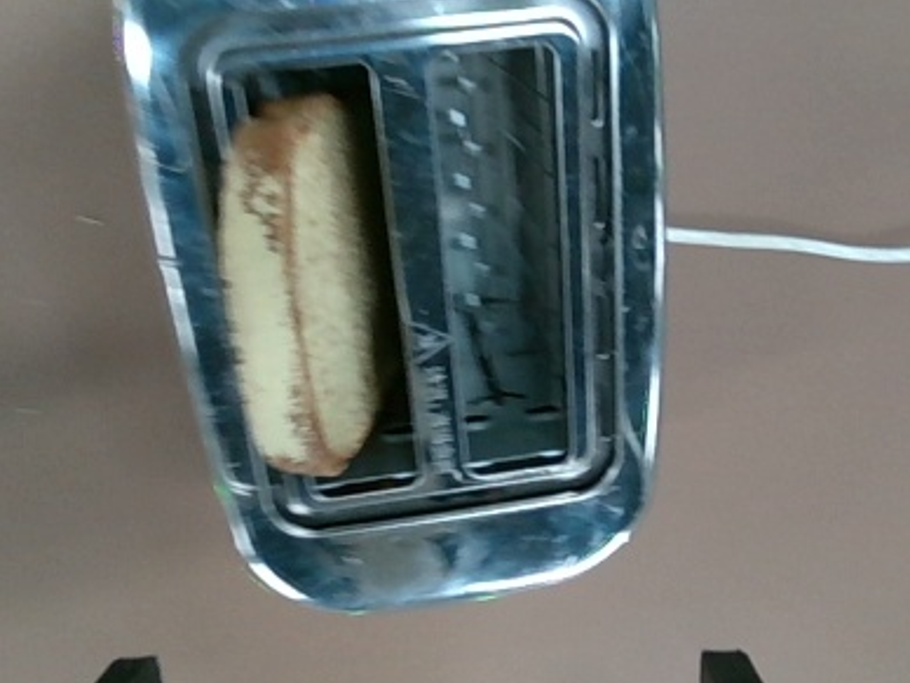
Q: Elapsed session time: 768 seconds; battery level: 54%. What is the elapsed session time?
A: 768 seconds
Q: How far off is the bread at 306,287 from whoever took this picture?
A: Approx. 241 mm.
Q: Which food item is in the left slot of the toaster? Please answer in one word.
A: Bread
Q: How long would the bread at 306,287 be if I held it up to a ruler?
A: Approx. 106 mm.
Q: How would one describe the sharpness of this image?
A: The image is somewhat soft and lacks fine detail.
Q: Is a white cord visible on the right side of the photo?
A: Yes, a white cord is visible on the right side.
